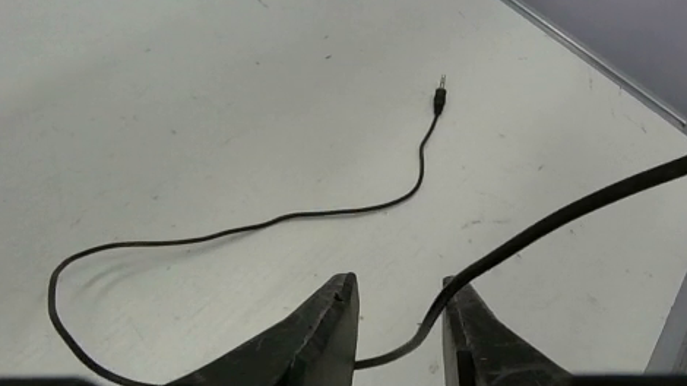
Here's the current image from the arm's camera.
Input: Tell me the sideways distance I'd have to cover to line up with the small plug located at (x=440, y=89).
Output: Right 2.0 cm.
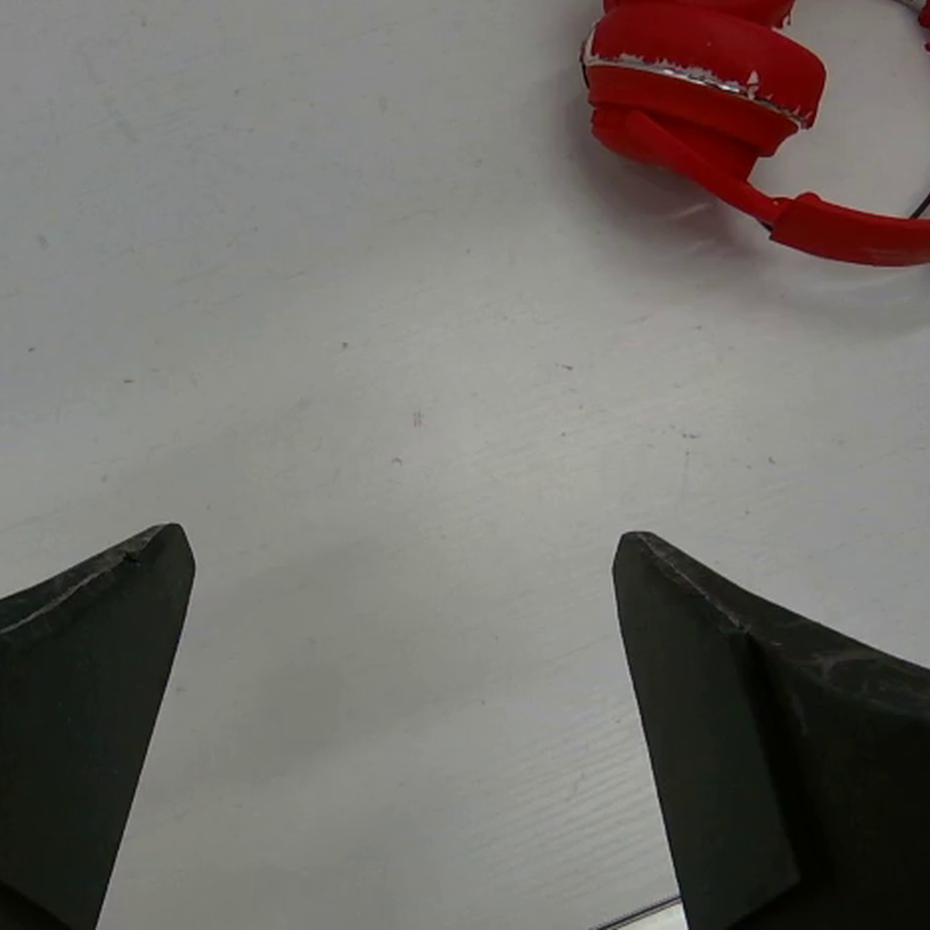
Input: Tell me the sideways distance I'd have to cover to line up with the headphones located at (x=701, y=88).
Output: Right 10.1 cm.
